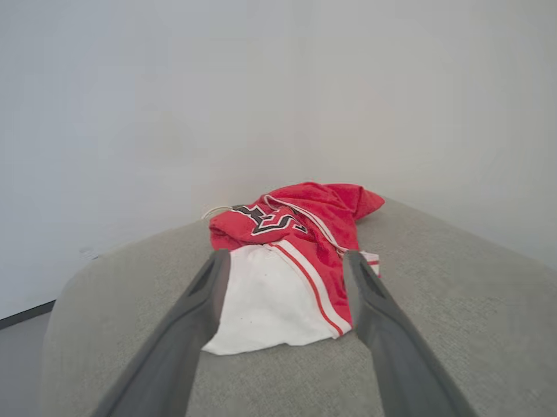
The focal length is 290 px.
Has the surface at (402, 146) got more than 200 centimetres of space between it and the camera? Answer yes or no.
no
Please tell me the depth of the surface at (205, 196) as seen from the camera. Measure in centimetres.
I'd say 98.9 centimetres.
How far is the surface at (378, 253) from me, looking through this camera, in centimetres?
I'd estimate 33.5 centimetres.
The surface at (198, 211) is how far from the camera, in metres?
It's 1.001 metres away.
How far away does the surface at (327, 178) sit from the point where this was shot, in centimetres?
87.2 centimetres, roughly.
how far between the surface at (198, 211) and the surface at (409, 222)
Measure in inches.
Roughly 29.7 inches in a straight line.
